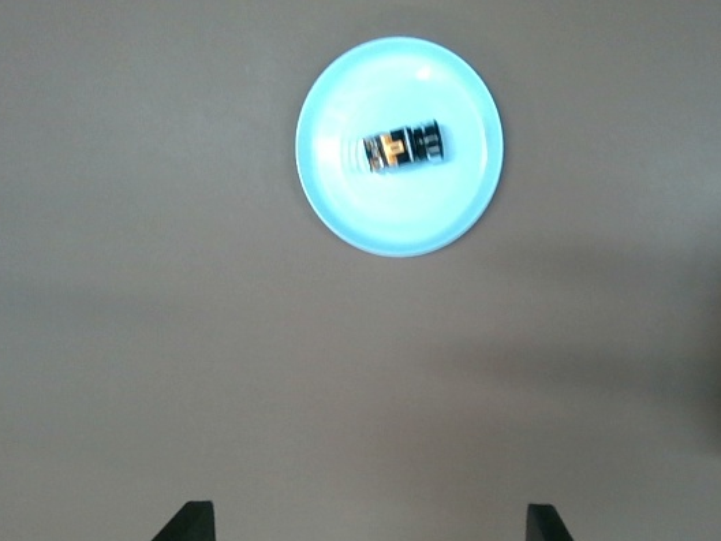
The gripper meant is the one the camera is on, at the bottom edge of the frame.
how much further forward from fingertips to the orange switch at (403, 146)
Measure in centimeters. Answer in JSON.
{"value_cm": 30.9}
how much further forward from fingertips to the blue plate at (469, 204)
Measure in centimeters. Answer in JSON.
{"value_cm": 33.8}
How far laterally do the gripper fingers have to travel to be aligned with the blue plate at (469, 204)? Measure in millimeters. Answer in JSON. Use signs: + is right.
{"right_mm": 69}
